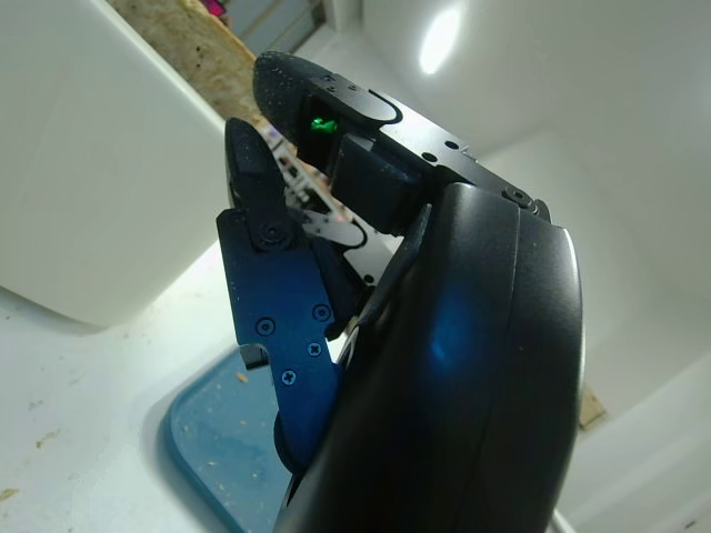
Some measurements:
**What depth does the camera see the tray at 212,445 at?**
0.233 meters

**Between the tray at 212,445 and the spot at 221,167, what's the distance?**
0.188 meters

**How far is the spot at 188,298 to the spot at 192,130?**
0.198 meters

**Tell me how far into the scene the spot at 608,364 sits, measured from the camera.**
3.054 meters

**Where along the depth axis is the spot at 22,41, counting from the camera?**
0.135 meters

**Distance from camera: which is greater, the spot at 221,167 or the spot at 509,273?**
the spot at 221,167

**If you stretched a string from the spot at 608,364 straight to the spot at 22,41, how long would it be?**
4.010 meters

